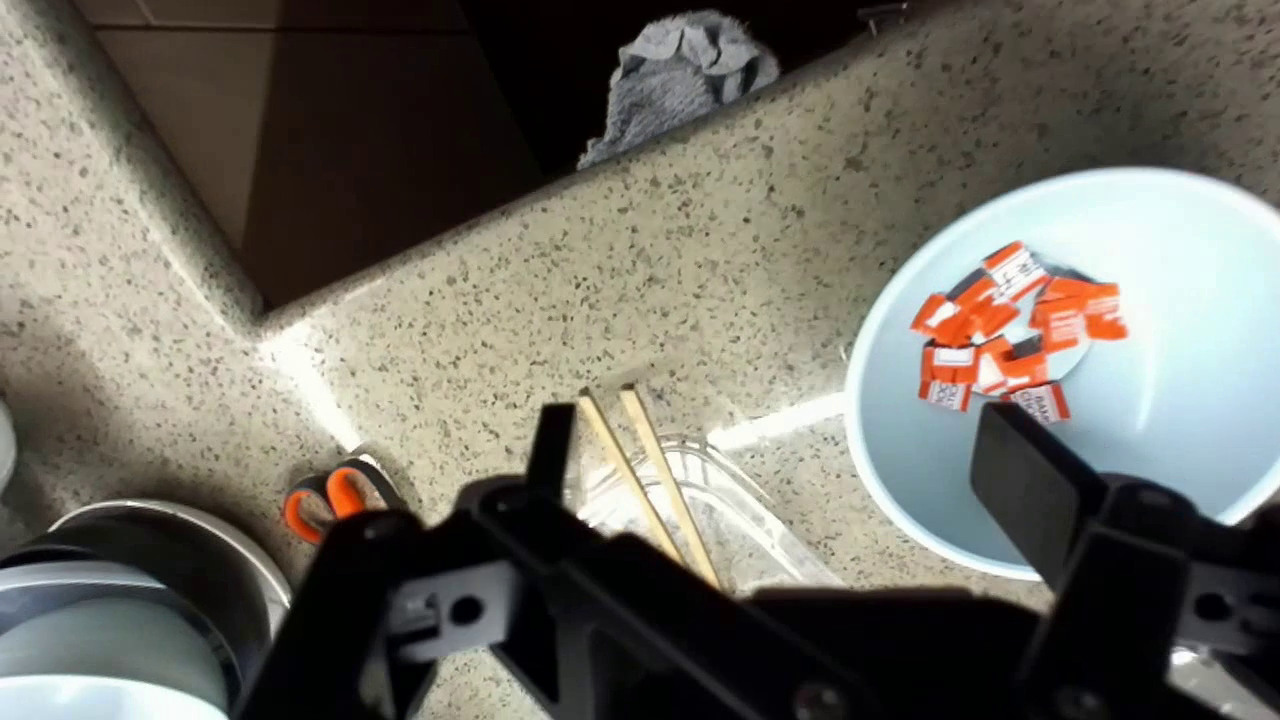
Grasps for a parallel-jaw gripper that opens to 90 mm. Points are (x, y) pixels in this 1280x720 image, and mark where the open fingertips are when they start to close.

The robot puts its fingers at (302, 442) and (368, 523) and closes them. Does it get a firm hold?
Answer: Yes

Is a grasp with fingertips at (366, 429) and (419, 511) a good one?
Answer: No

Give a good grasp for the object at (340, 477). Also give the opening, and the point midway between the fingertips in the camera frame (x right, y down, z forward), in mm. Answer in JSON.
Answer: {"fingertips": [[313, 455], [353, 510]], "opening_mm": 42, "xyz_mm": [-189, 74, 445]}

